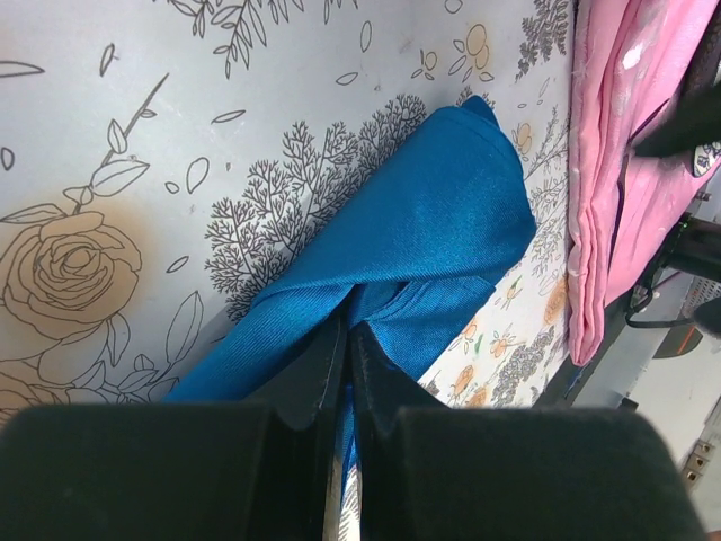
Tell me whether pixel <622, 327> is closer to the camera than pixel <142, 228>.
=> no
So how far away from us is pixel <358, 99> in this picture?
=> approx. 12.5 centimeters
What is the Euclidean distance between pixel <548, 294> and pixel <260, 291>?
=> approx. 24.2 centimeters
